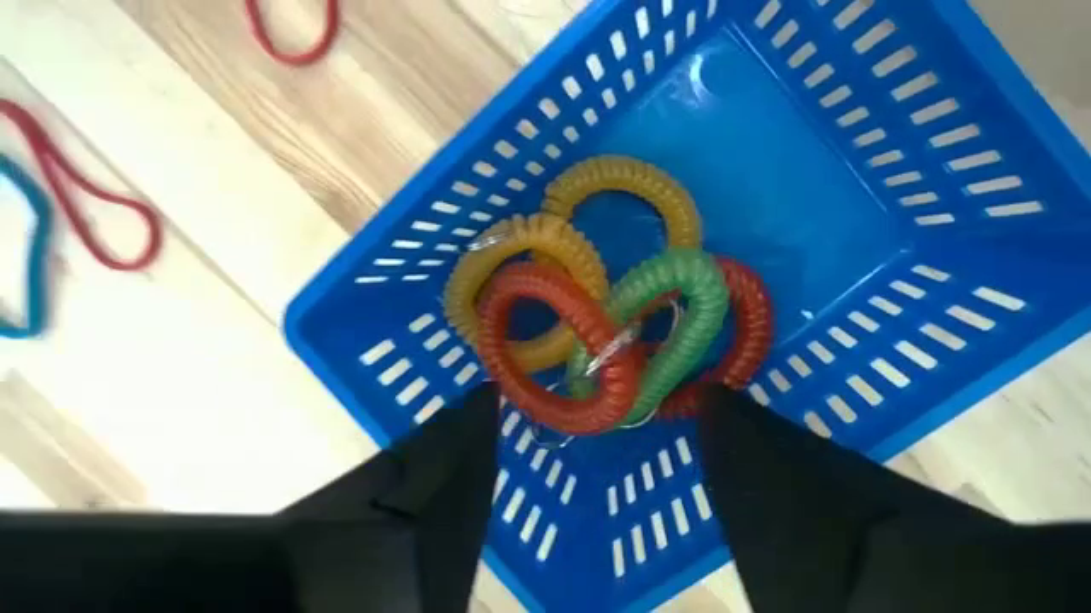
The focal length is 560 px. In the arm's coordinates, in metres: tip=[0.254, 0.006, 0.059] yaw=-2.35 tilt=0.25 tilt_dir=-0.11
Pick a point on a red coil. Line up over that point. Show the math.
Red coil: pixel (536, 281)
Spot straight below the gripper: (608, 361)
Offset right in the picture ≈ -0.021 m
Offset up in the picture ≈ 0.019 m
Picture right, in the arm's axes = (cos(yaw), sin(yaw)) = (cos(-2.35), sin(-2.35)) = (-0.703, -0.711)
Picture up, in the arm's axes = (-sin(yaw), cos(yaw)) = (0.711, -0.703)
Move = offset right * picture right + offset up * picture up = -0.021 * (-0.703, -0.711) + 0.019 * (0.711, -0.703) = (0.028, 0.002) m
Goal = tip + move = (0.254, 0.006) + (0.028, 0.002) = (0.282, 0.008) m
Distance to move = sqrt(0.028^2 + 0.002^2) = 0.028 m
Already lined up (within 0.02 m)? 0.028 >= 0.02, so no
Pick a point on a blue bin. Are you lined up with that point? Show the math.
Blue bin: pixel (858, 135)
Spot straight below the gripper: (608, 361)
Offset right in the picture ≈ 0.065 m
Offset up in the picture ≈ 0.058 m
Picture right, in the arm's axes = (cos(yaw), sin(yaw)) = (cos(-2.35), sin(-2.35)) = (-0.703, -0.711)
Picture up, in the arm's axes = (-sin(yaw), cos(yaw)) = (0.711, -0.703)
Move = offset right * picture right + offset up * picture up = 0.065 * (-0.703, -0.711) + 0.058 * (0.711, -0.703) = (-0.004, -0.087) m
Goal = tip + move = (0.254, 0.006) + (-0.004, -0.087) = (0.250, -0.081) m
Distance to move = sqrt((-0.004)^2 + (-0.087)^2) = 0.087 m
Lined up (within 0.02 m)? 0.087 >= 0.02, so no
